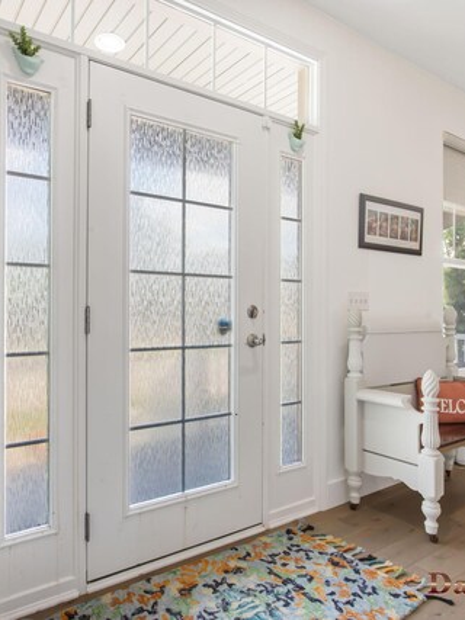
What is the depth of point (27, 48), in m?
1.68
